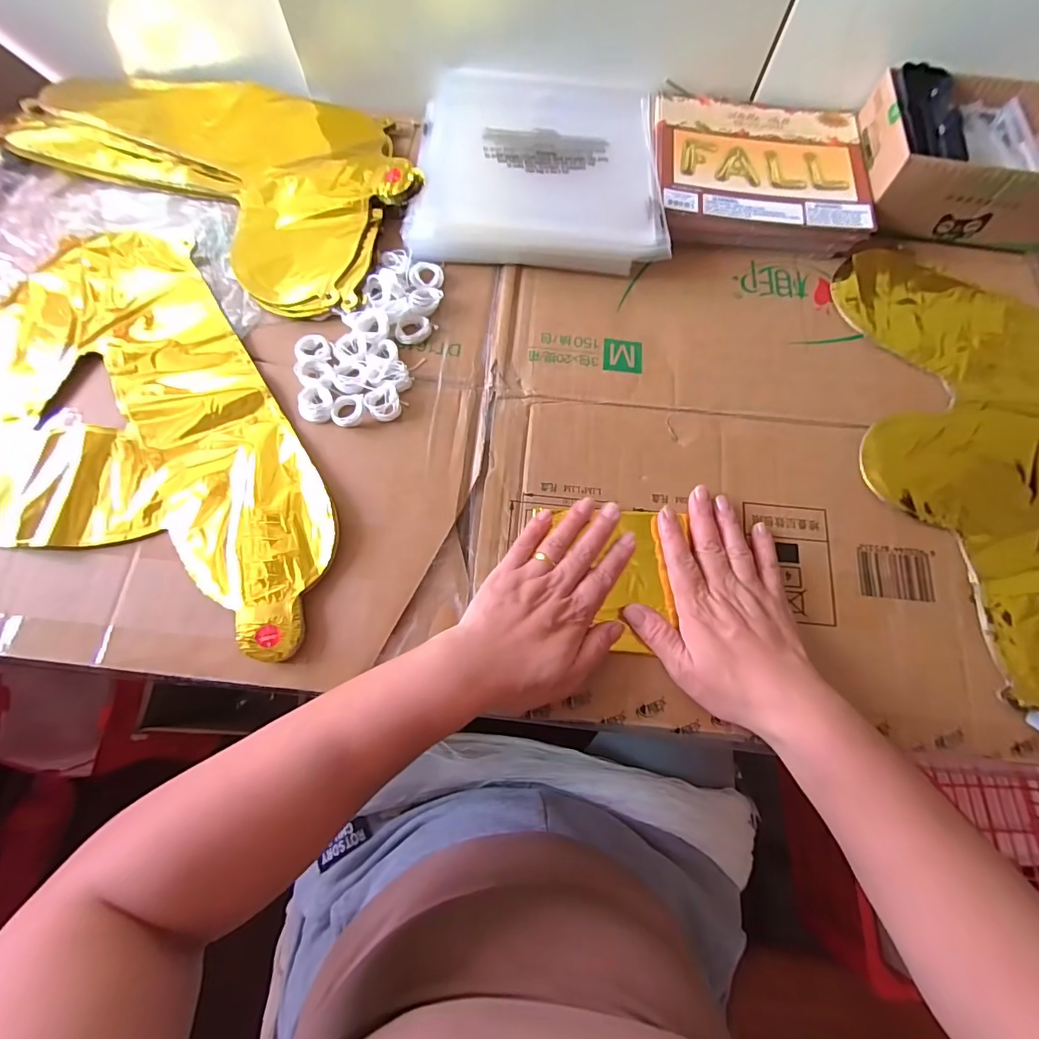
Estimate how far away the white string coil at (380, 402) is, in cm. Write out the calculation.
Edges: (375, 388), (394, 420)
Actual size ≈ 3.0 cm
Size in pixels = √((394 − 375)² + (420 − 388)²) = 37 px
Focal length ≈ 490 px
Depth = focal length × actual size / size in pixels = 490 × 3.0 / 37 = 39.7 cm
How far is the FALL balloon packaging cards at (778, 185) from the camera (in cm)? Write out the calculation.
Edges: (656, 165), (869, 185)
Actual size ≈ 20.7 cm
Size in pixels = √((869 − 656)² + (185 − 165)²) = 214 px
Depth = focal length × actual size / size in pixels = 490 × 20.7 / 214 = 47.4 cm
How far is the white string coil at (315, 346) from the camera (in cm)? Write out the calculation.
Edges: (294, 348), (331, 348)
Actual size ≈ 3.1 cm
Size in pixels = 331 − 294 = 37 px
Depth = focal length × actual size / size in pixels = 490 × 3.1 / 37 = 41.1 cm
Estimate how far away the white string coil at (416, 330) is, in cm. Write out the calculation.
Edges: (394, 330), (434, 330)
Actual size ≈ 3.4 cm
Size in pixels = 434 − 394 = 40 px
Depth = focal length × actual size / size in pixels = 490 × 3.4 / 40 = 41.6 cm
